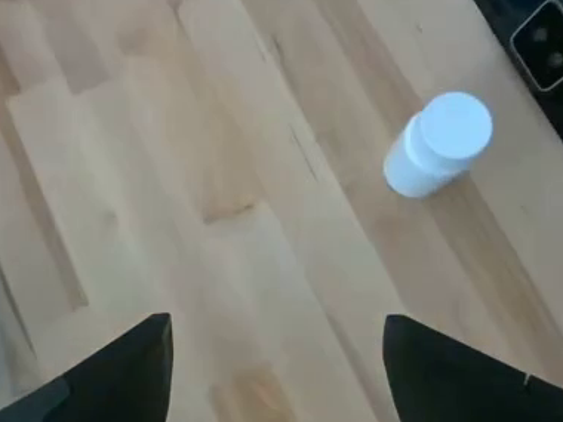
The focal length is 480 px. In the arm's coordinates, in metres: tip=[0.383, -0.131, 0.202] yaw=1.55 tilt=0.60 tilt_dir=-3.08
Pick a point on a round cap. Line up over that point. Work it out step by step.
Round cap: pixel (455, 120)
Spot straight below the gripper: (272, 358)
Error right in the image: about 0.098 m
Error up in the image: about 0.123 m
Image right, in the arm's axes = (cos(yaw), sin(yaw)) = (cos(1.55), sin(1.55)) = (0.021, 1.000)
Image up, in the arm's axes = (-sin(yaw), cos(yaw)) = (-1.000, 0.021)
Move = error right * image right + error up * image up = 0.098 * (0.021, 1.000) + 0.123 * (-1.000, 0.021) = (-0.121, 0.101) m
Goal = tip + move = (0.383, -0.131) + (-0.121, 0.101) = (0.262, -0.030) m
Length of the move = sqrt((-0.121)^2 + 0.101^2) = 0.158 m
Lined up before moving (within 0.02 m)? 0.158 >= 0.02, so no
